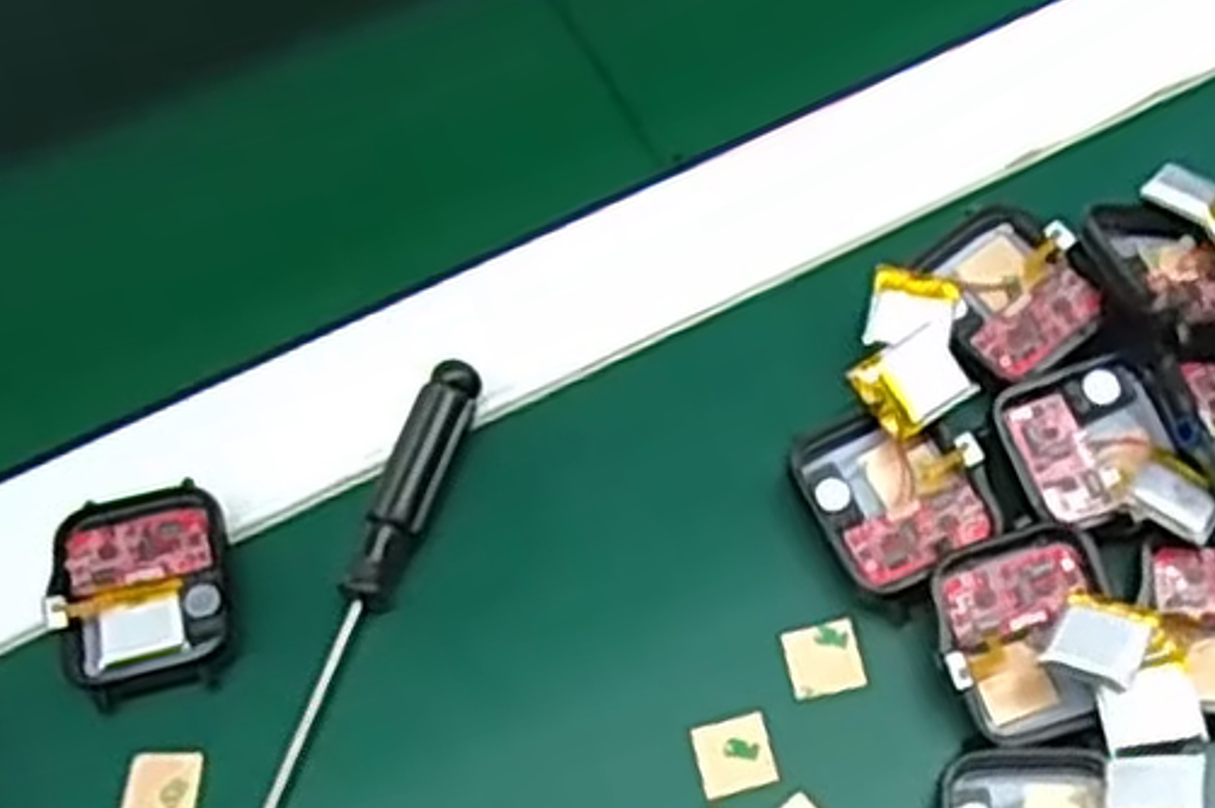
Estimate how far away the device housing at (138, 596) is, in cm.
34.1
